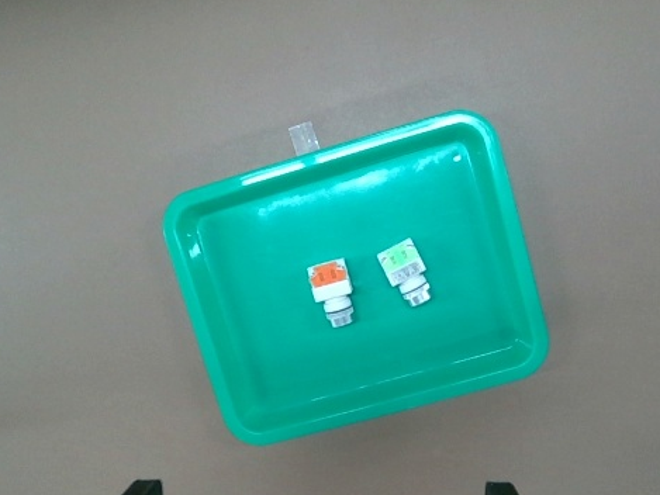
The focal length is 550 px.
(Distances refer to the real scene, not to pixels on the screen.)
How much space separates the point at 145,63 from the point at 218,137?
102 mm

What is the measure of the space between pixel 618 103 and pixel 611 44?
55mm

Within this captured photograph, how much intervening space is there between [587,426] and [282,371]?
0.320m

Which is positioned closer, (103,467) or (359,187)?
(359,187)

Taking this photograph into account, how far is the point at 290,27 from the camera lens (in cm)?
54.7

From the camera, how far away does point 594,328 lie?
52.8cm

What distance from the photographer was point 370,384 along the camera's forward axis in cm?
55.3

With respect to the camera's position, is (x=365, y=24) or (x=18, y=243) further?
(x=18, y=243)

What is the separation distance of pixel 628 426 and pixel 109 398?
546mm

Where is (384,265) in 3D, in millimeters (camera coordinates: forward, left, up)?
(519, -53, -17)

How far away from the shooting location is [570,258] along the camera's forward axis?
20.77 inches

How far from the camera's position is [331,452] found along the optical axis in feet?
1.846

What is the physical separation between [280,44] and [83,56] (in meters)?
0.199

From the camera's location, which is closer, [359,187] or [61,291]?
[359,187]

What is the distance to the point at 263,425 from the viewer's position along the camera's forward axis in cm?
54.7

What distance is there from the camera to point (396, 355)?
0.550m

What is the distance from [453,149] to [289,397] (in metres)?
0.302

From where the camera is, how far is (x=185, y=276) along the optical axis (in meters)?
0.539

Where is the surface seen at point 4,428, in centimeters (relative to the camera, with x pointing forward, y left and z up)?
(60.0, 35.6, -19.9)

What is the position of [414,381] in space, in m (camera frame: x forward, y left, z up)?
(0.538, -0.085, -0.136)

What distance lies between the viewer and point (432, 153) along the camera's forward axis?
0.537 metres
